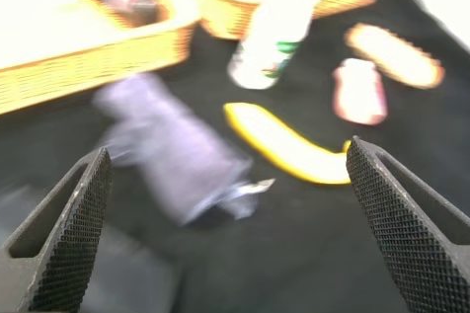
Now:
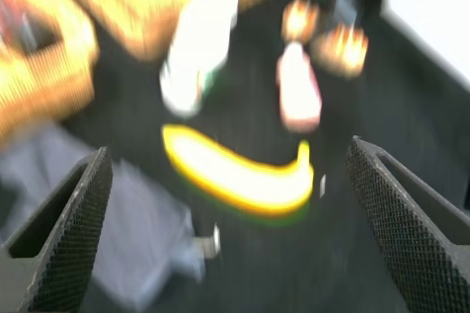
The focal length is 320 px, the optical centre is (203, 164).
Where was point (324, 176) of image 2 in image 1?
hidden
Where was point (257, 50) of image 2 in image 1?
[318, 59]
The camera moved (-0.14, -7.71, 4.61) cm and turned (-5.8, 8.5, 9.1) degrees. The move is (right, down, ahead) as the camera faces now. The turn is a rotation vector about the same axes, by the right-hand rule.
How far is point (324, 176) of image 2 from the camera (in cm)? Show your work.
In image 1: hidden, so can't triangulate
Estimated depth ≈ 40.4 cm
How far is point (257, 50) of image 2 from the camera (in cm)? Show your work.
In image 1: (318, 59)
Lens distortion: small
Corrected for the turn = (318, 59) rotated by (5.8, -8.5, -9.1) degrees = (250, 13)
Disparity in y = 13 - 50 = -37 px
Pixels from centre = 13 - 164 = -151 px
Depth = (focal length × move down - pixels from centre × move ahead) / disparity = (320 × (-7.71) - (-151) × 4.61) / (-37) = (-2467.2 - (-696.11)) / (-37) = -1771.09 / (-37) = 47.9 cm
